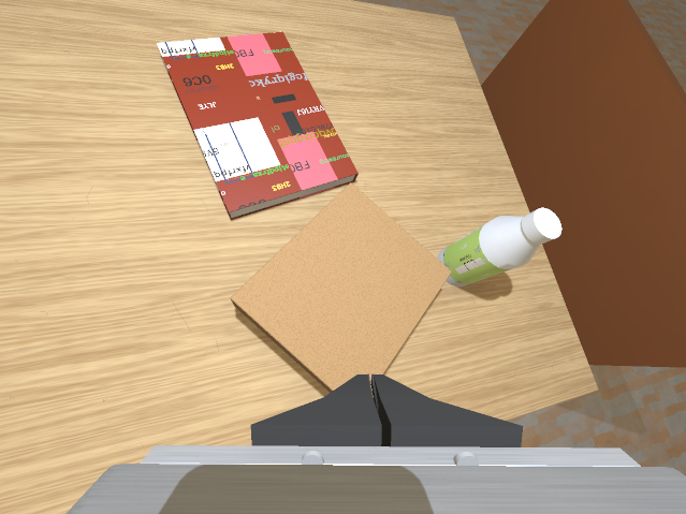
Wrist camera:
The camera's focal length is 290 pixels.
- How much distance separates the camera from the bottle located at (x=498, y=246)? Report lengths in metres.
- 0.285 metres.
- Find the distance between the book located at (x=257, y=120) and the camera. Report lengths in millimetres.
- 355 millimetres.
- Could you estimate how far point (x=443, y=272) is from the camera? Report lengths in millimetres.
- 318 millimetres.
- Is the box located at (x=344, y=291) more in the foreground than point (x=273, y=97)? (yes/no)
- Yes.
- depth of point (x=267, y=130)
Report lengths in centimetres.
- 35.4 centimetres.
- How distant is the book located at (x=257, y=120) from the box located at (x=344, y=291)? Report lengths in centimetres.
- 23.4 centimetres.
